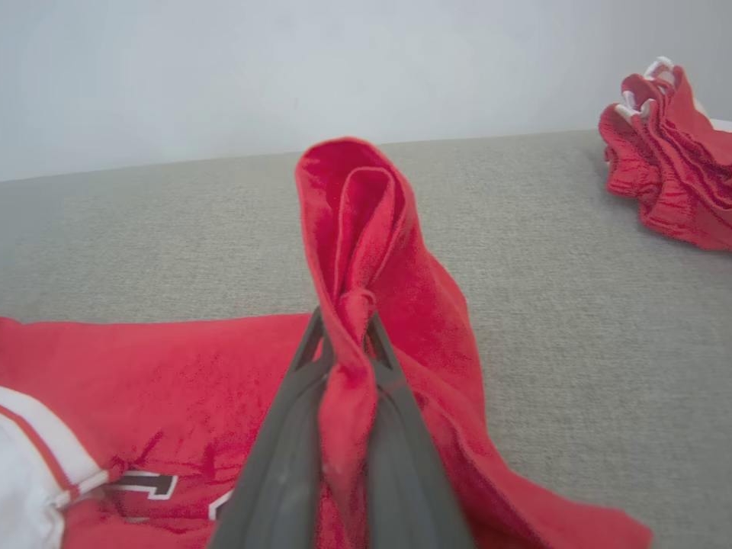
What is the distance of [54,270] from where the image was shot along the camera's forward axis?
268mm

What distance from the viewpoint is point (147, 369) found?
18.1 centimetres

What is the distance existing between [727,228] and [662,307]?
0.063 m

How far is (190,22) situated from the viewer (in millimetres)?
461

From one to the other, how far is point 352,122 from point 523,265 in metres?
0.375

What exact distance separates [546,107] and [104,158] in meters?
0.652

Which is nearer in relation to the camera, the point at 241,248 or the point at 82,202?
the point at 241,248

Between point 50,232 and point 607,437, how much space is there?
1.373 ft

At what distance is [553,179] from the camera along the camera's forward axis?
0.291 m

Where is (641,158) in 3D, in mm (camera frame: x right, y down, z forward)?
(179, -76, 247)

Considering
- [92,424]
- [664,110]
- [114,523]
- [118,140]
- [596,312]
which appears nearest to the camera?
[114,523]

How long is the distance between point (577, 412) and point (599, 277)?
3.46 inches

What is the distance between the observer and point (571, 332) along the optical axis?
188 mm

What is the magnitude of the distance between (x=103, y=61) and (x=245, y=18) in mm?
211

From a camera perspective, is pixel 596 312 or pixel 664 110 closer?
pixel 596 312

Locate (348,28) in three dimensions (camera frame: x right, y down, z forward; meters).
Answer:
(-0.021, -0.287, 0.453)

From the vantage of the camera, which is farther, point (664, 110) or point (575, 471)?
point (664, 110)

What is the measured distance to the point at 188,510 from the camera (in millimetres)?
140

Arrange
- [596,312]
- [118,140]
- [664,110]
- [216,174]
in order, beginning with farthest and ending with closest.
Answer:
[118,140] > [216,174] > [664,110] > [596,312]

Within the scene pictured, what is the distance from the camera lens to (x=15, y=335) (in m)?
0.207

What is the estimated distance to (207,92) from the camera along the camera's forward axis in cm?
51.2

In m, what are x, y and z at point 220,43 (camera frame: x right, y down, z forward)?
(-0.180, -0.286, 0.472)

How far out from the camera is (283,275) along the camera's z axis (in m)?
0.236
